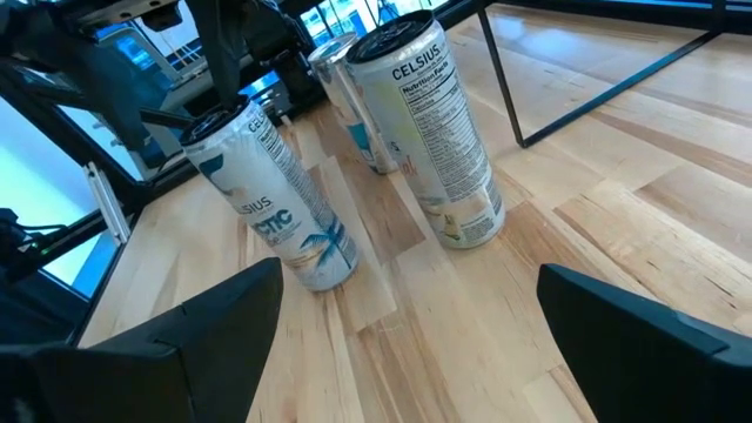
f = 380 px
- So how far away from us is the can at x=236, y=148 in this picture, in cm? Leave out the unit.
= 22.8
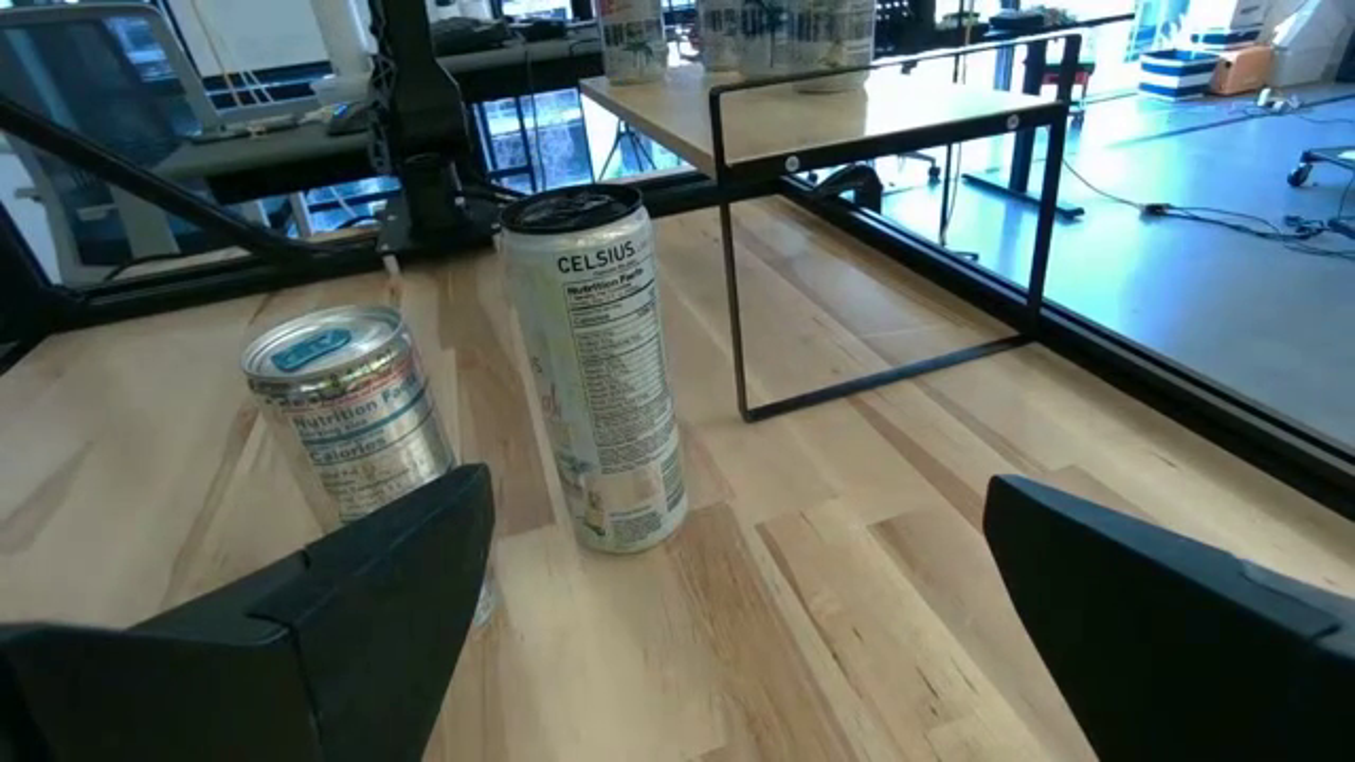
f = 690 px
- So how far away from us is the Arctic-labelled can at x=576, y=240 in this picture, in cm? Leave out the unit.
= 23.8
